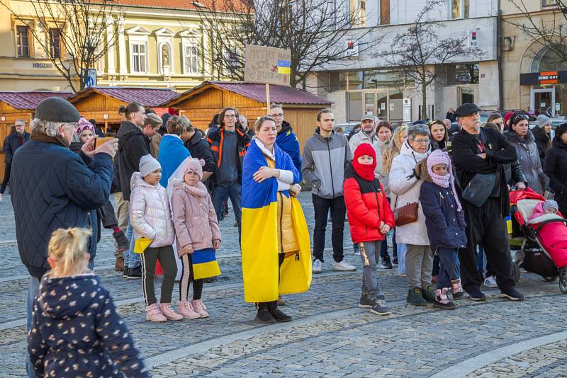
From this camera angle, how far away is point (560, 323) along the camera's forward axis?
809 cm

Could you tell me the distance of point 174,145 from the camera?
32.1 feet

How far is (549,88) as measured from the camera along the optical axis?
3991 cm

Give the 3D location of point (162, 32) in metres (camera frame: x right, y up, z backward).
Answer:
(-8.20, 10.61, -60.41)

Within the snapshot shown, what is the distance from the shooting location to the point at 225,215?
17.5m

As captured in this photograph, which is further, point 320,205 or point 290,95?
point 290,95

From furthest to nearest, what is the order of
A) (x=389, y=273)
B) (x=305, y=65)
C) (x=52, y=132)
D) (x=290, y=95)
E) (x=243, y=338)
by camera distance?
(x=305, y=65), (x=290, y=95), (x=389, y=273), (x=243, y=338), (x=52, y=132)

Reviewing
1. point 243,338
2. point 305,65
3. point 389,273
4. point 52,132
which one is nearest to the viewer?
point 52,132

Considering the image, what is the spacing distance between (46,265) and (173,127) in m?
4.40

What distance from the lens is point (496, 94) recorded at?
1620 inches

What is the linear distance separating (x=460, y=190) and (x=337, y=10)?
1185 inches

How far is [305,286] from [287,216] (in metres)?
0.68

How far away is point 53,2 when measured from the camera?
161 ft

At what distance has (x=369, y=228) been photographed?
341 inches

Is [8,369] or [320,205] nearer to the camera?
[8,369]

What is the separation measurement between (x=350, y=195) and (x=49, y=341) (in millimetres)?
4682

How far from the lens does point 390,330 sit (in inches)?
307

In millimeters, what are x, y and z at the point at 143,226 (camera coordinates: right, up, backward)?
(-1310, -348, -8328)

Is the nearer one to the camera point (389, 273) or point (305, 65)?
point (389, 273)

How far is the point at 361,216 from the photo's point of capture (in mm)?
8602

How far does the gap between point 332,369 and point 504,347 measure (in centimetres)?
156

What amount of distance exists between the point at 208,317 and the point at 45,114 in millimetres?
3271

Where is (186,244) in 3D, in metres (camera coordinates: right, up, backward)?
(-0.93, -0.53, -8.50)
